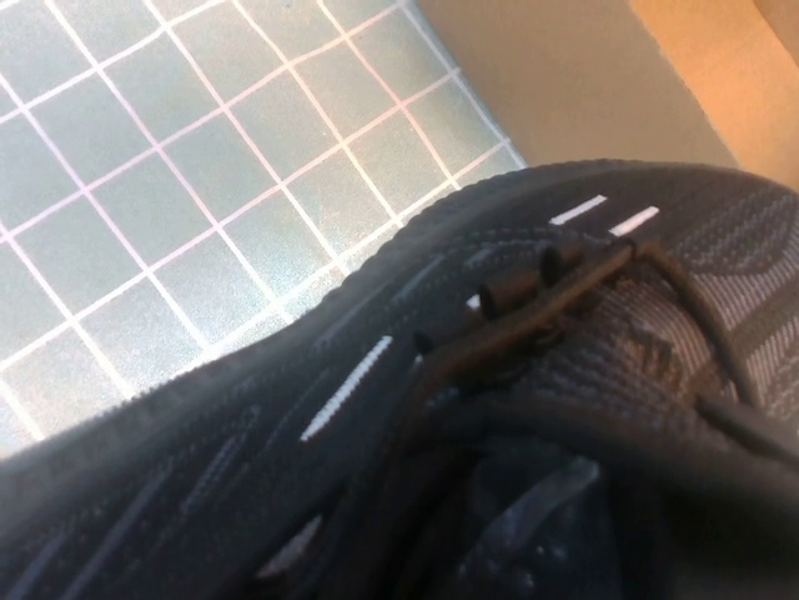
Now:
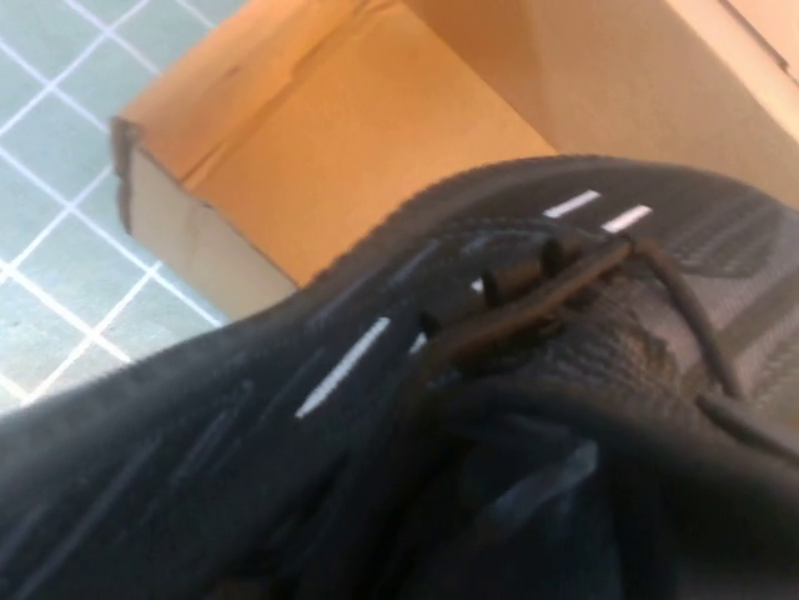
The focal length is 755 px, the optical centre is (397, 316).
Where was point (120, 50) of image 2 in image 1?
out of view
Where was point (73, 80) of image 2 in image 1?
out of view
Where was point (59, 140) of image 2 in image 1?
out of view
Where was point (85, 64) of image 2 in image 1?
out of view
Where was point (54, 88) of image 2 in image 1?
out of view
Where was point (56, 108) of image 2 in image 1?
out of view
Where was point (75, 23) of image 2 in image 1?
out of view
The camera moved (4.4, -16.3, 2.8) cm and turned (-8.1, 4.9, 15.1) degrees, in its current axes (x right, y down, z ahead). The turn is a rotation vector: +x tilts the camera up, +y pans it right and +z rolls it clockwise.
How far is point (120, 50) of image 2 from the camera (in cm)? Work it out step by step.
Match in image 1: out of view, so can't triangulate
Depth by eye ≈ 44.6 cm
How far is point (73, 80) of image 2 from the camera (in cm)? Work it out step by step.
Match in image 1: out of view, so can't triangulate
Depth by eye ≈ 43.3 cm
